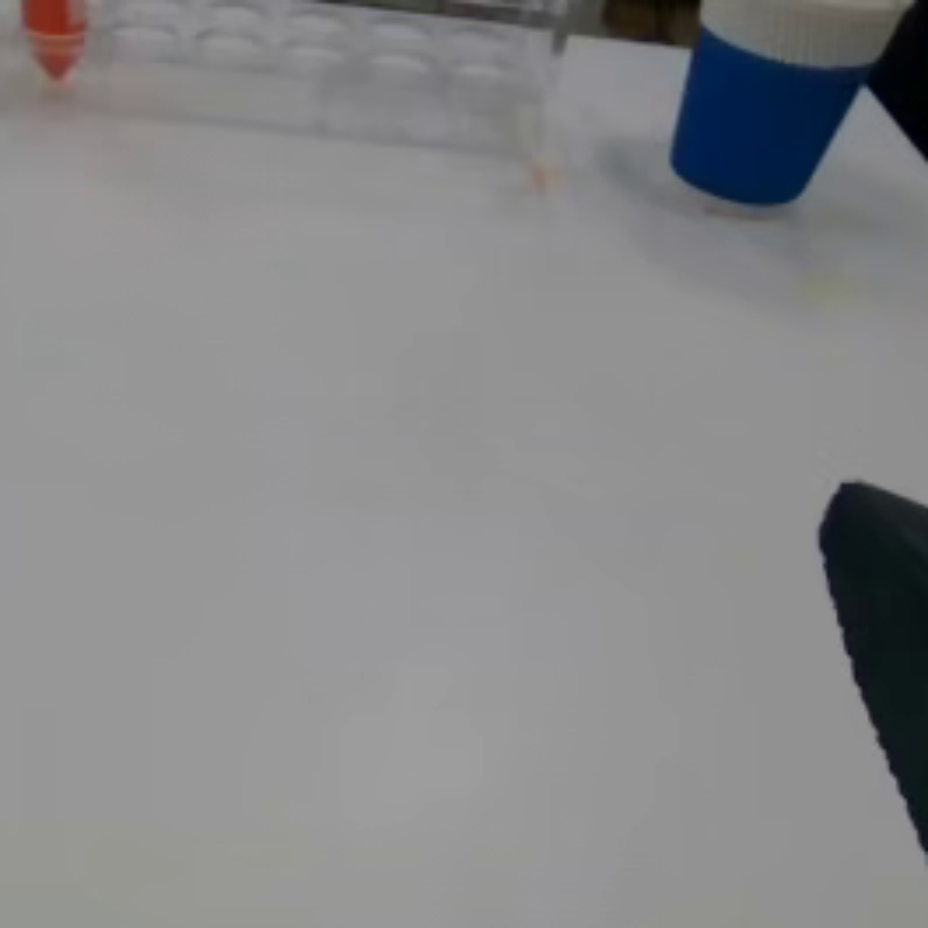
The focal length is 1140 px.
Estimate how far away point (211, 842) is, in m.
0.248
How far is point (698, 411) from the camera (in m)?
0.378
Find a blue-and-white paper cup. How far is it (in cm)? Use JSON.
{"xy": [803, 12], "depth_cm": 41.3}
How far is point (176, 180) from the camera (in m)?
0.461
